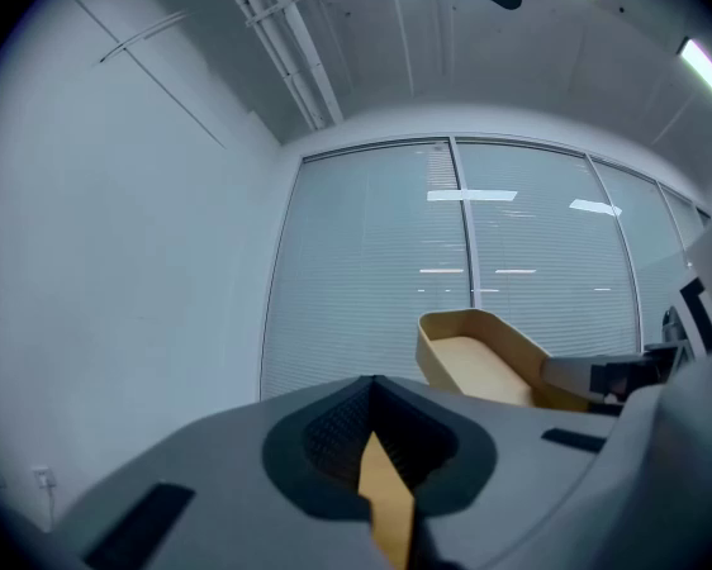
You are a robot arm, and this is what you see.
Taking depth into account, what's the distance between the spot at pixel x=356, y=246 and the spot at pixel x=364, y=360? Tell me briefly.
Roughly 19.5 in in a straight line.
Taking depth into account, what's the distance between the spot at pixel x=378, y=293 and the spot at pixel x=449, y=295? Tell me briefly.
Roughly 11.4 in in a straight line.
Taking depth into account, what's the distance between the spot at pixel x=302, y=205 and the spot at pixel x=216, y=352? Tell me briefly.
Roughly 33.7 in in a straight line.
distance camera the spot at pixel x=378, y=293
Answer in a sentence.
Its depth is about 30.9 in.
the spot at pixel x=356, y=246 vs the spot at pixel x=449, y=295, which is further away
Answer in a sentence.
It's the spot at pixel x=356, y=246.
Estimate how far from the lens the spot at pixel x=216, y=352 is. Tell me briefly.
29.2 in, roughly.
